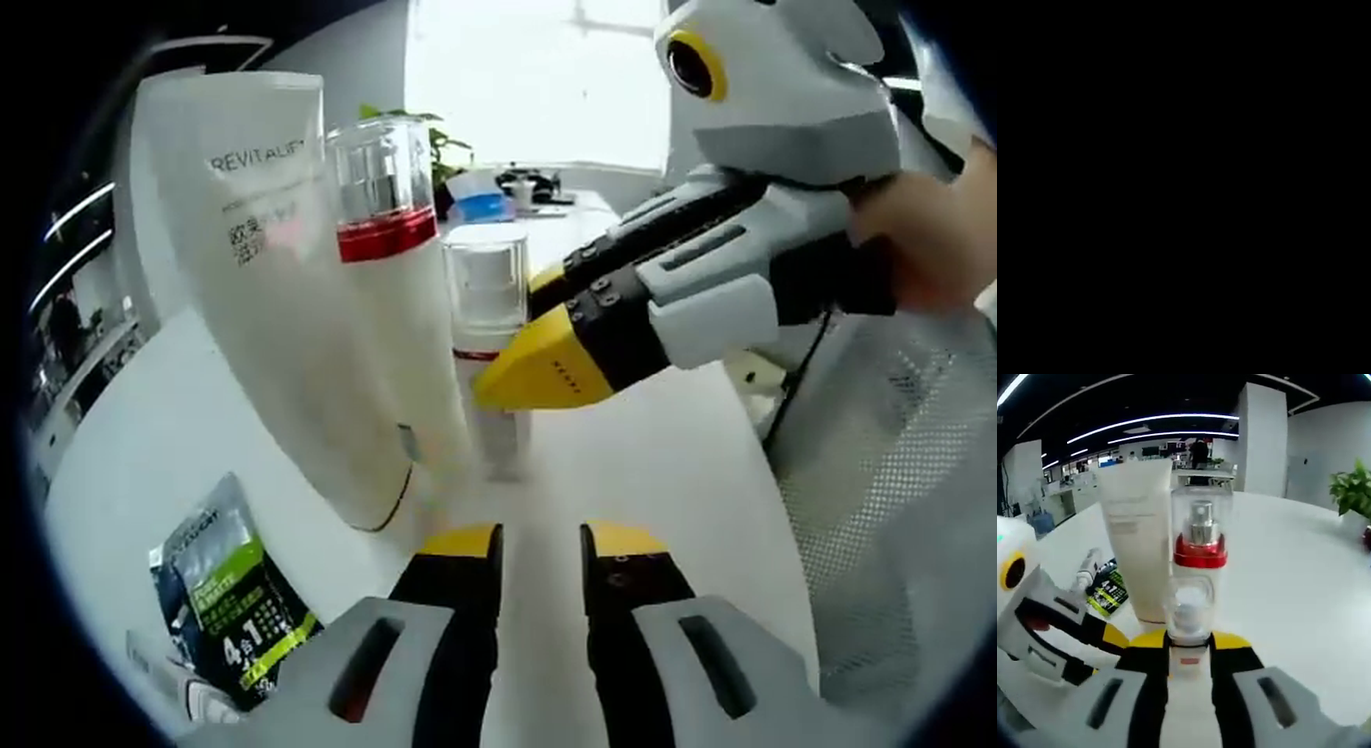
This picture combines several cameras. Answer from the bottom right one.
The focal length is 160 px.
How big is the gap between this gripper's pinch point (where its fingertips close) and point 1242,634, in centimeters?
8.9

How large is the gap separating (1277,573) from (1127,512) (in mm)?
286

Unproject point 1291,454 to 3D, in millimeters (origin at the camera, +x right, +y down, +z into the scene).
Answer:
(1924, -1944, 2024)

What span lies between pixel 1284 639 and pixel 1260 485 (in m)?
2.660

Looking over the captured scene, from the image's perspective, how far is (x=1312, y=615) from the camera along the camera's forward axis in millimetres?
188

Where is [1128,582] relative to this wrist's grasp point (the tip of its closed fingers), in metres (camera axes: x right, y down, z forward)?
(-0.067, -0.034, 0.016)

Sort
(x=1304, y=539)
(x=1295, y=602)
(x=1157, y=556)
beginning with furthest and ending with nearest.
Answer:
(x=1304, y=539) → (x=1295, y=602) → (x=1157, y=556)

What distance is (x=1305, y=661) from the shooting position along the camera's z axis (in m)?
0.133

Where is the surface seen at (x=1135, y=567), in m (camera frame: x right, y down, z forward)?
(-0.039, 0.005, 0.131)

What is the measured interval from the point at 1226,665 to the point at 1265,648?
0.138 meters

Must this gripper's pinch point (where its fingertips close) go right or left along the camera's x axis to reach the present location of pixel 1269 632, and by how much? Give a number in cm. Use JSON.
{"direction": "right", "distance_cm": 9.6}

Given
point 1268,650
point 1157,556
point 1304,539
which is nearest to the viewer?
point 1157,556

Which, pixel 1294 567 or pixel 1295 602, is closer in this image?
pixel 1295 602

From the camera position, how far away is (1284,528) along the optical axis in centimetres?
46.6

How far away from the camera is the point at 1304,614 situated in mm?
194

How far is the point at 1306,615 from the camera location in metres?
0.191

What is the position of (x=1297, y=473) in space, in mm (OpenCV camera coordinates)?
(1991, -1562, 2074)

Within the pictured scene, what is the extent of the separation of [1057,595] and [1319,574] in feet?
1.446

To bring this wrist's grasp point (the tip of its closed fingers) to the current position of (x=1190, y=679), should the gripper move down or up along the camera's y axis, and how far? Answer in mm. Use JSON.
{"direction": "down", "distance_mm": 72}

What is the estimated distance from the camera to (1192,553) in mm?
106

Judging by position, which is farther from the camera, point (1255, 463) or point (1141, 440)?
point (1141, 440)

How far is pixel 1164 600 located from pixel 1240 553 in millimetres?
242

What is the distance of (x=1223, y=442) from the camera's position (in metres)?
3.981

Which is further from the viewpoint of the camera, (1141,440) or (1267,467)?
(1141,440)

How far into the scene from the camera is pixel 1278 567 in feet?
0.969

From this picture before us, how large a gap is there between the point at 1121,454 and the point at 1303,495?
5.230 metres

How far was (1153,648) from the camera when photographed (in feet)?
0.269
